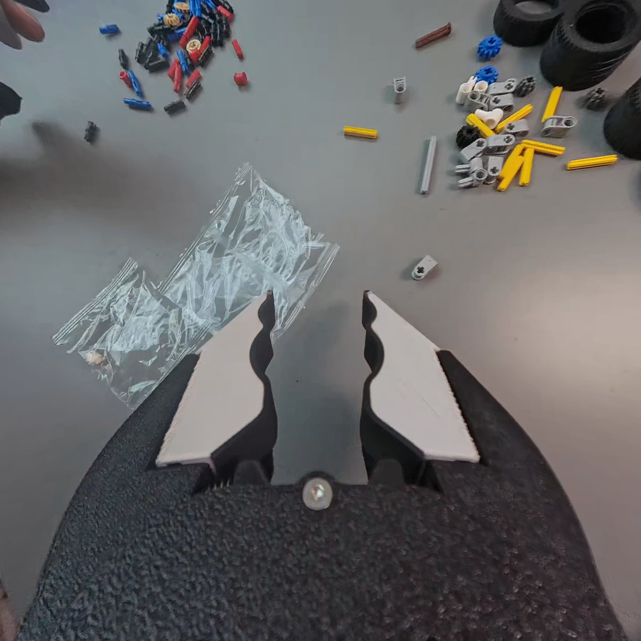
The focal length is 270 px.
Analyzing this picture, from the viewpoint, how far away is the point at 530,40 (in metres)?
0.174

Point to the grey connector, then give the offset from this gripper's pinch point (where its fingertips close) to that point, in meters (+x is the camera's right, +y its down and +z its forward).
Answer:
[424, 267], offset (0.063, -0.017, 0.010)

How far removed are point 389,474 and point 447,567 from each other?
17 mm

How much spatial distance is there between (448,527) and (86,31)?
0.439m

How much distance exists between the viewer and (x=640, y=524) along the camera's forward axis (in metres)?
0.132

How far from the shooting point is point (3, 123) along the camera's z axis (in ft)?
0.823

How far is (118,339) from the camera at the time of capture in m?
0.197

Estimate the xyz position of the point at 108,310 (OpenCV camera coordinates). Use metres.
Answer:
(-0.160, -0.007, 0.202)

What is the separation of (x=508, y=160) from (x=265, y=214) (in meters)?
0.160

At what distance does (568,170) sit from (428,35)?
13.3cm

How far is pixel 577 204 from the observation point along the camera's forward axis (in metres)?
0.159

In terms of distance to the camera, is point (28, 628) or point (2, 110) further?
point (2, 110)

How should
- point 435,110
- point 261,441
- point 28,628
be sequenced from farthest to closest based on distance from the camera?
point 435,110, point 261,441, point 28,628

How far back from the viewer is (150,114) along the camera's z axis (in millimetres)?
224

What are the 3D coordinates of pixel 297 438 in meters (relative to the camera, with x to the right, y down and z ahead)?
(-0.014, 0.073, 0.166)

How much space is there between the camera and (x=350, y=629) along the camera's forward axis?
0.122 feet

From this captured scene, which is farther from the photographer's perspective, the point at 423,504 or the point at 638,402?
the point at 638,402

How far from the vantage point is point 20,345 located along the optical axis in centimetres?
21.1
